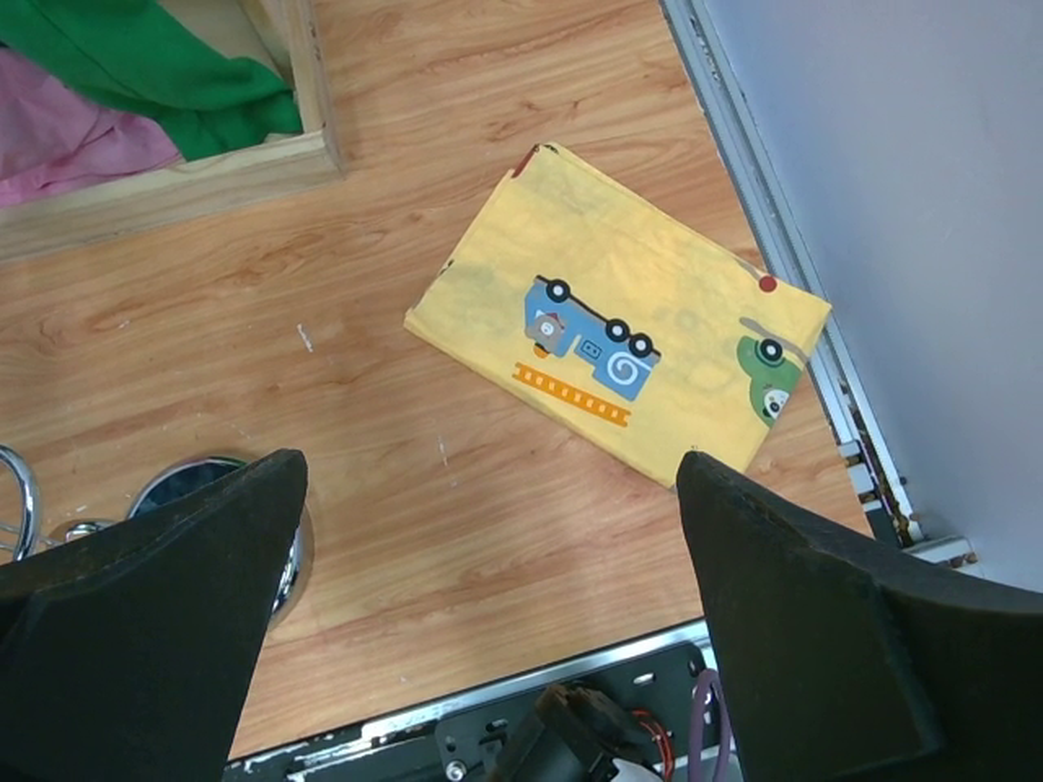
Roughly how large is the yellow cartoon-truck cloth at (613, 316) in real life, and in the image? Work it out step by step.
True span ≈ 28.3 cm
Edge pixels: (468, 230), (778, 414)
Apparent span = √((778 - 468)² + (414 - 230)²) = 360 px
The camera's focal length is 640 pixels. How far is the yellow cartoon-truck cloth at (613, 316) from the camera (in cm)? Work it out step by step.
Depth = focal length · true span / apparent span = 640 · 28.3 / 360 = 50.3 cm
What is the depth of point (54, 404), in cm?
51.5
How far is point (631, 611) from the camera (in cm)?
46.6
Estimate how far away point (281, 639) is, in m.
0.472
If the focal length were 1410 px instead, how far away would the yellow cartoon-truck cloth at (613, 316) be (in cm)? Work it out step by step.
Depth = focal length · true span / apparent span = 1410 · 28.3 / 360 = 110.8 cm
